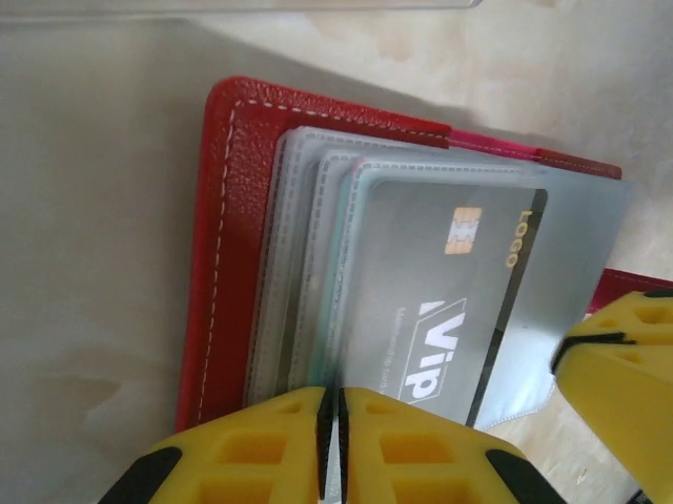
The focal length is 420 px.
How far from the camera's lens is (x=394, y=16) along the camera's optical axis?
0.085 meters

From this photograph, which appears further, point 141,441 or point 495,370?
point 495,370

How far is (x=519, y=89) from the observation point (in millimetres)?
115

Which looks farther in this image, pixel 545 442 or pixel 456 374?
pixel 545 442

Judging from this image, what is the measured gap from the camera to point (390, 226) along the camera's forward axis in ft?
0.268

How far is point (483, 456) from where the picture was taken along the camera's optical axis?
6.2 cm

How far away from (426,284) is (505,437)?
12.7cm

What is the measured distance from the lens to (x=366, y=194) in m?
0.076

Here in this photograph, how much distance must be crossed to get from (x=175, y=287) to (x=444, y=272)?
0.192 feet

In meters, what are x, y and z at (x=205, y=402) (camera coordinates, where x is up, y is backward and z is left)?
(-0.028, -0.079, 0.024)

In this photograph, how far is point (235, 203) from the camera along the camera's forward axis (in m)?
0.069

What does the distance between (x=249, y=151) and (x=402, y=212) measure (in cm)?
3.2

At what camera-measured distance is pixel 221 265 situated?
7.1cm

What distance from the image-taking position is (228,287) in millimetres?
73

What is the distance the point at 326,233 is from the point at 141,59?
0.040 metres

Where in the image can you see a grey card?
(442,315)

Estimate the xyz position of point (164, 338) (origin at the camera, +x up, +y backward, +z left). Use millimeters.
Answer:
(-16, -78, 31)

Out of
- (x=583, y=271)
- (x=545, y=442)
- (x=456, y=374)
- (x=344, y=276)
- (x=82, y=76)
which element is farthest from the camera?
(x=545, y=442)

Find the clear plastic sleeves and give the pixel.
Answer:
[305, 263]
